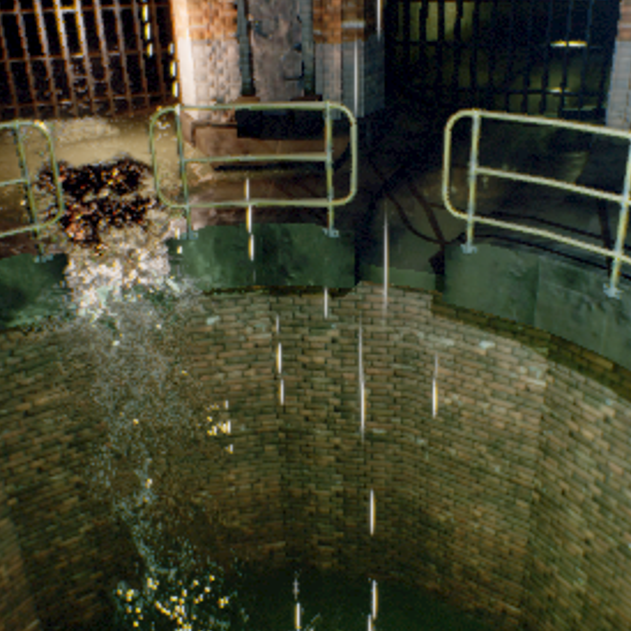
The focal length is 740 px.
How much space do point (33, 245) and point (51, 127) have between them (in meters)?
5.86

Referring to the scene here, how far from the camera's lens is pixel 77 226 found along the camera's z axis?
840cm

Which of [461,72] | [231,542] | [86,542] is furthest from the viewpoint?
[461,72]

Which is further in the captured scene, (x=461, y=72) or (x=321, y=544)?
(x=461, y=72)

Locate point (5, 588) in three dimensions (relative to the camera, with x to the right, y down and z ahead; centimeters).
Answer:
(-345, 304, 843)

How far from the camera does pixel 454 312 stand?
7.65m

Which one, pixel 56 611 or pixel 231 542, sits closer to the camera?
pixel 56 611

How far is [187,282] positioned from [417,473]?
357 cm

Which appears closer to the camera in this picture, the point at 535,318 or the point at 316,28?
the point at 535,318

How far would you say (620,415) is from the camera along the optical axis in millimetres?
6643

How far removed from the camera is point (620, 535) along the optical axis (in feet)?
23.1

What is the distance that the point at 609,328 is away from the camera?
242 inches

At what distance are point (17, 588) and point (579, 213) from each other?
294 inches

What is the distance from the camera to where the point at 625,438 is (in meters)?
6.67

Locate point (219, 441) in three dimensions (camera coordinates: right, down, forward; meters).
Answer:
(-1.15, 1.51, 9.03)

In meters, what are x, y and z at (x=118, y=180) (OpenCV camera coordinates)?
(-2.64, -1.83, 9.95)

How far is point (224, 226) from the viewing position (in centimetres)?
756

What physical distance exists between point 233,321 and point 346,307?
4.24 feet

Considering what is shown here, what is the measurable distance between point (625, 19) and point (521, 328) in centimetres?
417

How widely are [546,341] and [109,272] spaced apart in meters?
4.52

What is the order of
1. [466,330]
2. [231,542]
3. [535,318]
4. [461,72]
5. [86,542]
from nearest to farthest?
[535,318] < [466,330] < [86,542] < [231,542] < [461,72]

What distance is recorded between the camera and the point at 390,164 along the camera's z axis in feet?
32.1

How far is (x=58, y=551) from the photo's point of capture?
876cm
